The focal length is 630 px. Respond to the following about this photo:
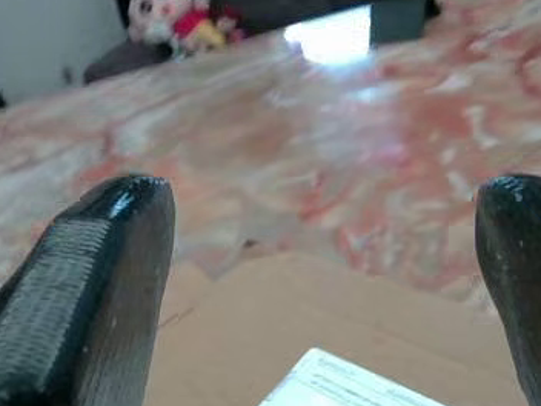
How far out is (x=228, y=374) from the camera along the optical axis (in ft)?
0.921

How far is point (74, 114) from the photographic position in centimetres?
80.5

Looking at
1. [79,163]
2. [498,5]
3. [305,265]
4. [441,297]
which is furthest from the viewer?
[498,5]

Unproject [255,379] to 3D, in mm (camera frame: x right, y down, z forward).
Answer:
(-6, 74, 270)

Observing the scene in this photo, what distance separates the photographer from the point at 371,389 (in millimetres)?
240

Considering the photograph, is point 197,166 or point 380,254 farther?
point 197,166

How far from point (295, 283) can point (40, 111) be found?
675mm

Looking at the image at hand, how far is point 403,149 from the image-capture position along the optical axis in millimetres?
433

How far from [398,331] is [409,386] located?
35 millimetres

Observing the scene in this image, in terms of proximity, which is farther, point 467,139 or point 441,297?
point 467,139

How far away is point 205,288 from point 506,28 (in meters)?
0.453

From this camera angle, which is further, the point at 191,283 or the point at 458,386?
the point at 191,283

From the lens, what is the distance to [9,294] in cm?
6.7

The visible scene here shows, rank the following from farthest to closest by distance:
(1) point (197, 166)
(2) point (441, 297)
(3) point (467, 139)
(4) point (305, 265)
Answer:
(1) point (197, 166)
(3) point (467, 139)
(4) point (305, 265)
(2) point (441, 297)

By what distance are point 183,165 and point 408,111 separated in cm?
19.1

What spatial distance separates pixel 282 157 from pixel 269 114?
4.38 inches

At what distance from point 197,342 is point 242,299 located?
3.3 cm

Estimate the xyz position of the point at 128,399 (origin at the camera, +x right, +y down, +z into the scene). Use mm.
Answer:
(-18, 24, 79)

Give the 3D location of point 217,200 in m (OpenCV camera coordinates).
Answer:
(-0.038, -0.002, 0.443)

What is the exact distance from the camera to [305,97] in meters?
0.594

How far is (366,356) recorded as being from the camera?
0.260m

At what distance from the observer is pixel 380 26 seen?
70.2 centimetres

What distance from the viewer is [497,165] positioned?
37.6cm
